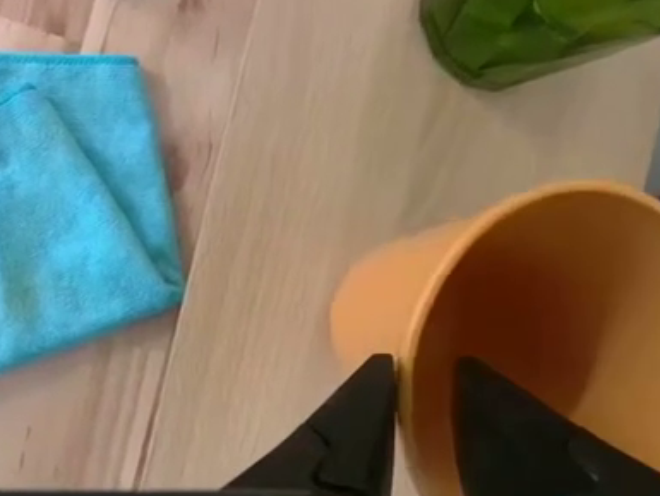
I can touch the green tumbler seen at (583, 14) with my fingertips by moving 4.7cm right, 7.4cm up and 7.7cm forward.
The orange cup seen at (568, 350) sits 7.3cm from the gripper's fingertips.
